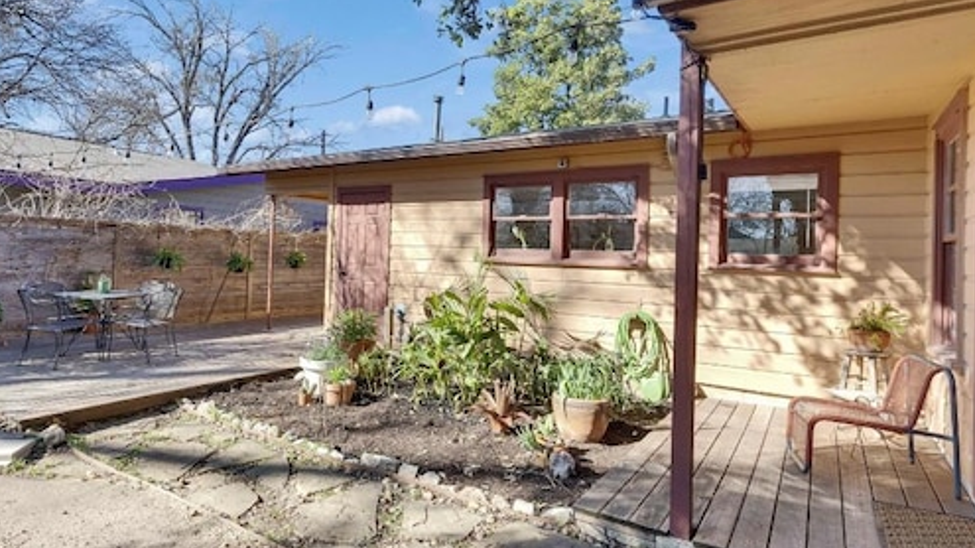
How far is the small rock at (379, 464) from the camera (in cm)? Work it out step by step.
Endpoints: (359, 458), (398, 466)
Real size ~ 23.5 cm
Apparent size = sqrt((398 - 359)**2 + (466 - 458)**2) = 40 px
Focal length ~ 590 px
Depth = focal length * real size / apparent size = 590 * 23.5 / 40 = 346.6 cm
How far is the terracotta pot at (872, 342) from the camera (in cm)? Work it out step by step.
Endpoints: (848, 339), (891, 341)
Real size ~ 30.3 cm
Apparent size = sqrt((891 - 848)**2 + (341 - 339)**2) = 43 px
Depth = focal length * real size / apparent size = 590 * 30.3 / 43 = 415.7 cm
